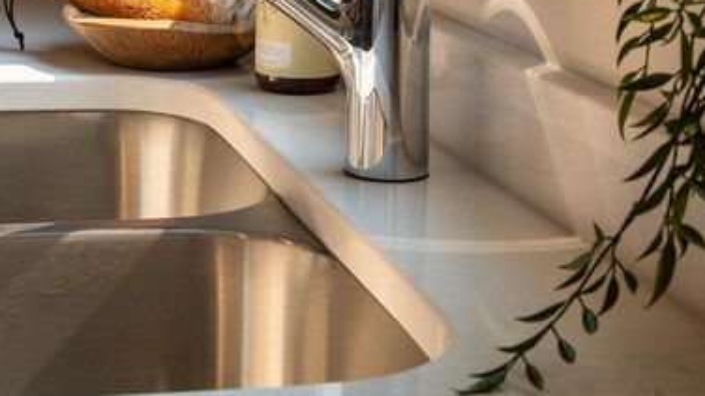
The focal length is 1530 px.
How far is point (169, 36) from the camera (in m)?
1.444
